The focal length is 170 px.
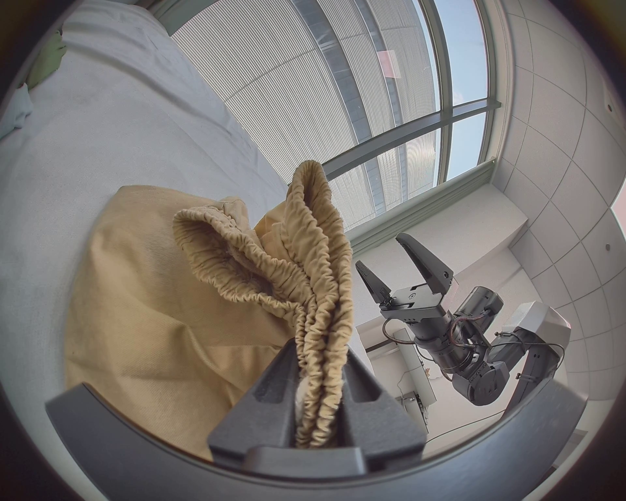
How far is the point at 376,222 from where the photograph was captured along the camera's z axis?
1678mm

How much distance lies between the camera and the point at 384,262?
1853 mm

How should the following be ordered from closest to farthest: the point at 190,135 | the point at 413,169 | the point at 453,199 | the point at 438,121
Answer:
1. the point at 190,135
2. the point at 438,121
3. the point at 413,169
4. the point at 453,199

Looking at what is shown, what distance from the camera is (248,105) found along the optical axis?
766 millimetres

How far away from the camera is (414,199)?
5.266 ft

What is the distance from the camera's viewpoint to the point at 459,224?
5.429ft

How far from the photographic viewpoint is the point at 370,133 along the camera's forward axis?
1141 mm

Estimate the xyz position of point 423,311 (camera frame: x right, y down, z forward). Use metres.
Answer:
(0.122, 0.067, 0.162)

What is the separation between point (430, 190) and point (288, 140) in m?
1.565

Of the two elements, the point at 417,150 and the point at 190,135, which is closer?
the point at 190,135

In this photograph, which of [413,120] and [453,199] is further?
[453,199]

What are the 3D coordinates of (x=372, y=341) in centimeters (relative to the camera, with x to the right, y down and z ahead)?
(81.3, 123.1, 208.7)

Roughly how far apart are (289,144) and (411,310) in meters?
1.219

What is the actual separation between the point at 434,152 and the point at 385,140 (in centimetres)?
69.0

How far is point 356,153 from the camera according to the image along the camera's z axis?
3.906 feet

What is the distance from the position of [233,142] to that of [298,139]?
0.665 meters

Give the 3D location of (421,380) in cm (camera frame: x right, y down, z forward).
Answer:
(138.5, 163.7, 159.4)

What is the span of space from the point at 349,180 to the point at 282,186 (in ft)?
2.204

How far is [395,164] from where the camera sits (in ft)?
4.366

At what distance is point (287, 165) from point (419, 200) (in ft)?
4.562

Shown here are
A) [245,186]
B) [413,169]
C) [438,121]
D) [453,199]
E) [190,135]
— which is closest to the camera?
[190,135]

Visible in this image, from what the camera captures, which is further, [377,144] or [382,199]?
[382,199]

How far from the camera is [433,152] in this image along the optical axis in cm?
132.6
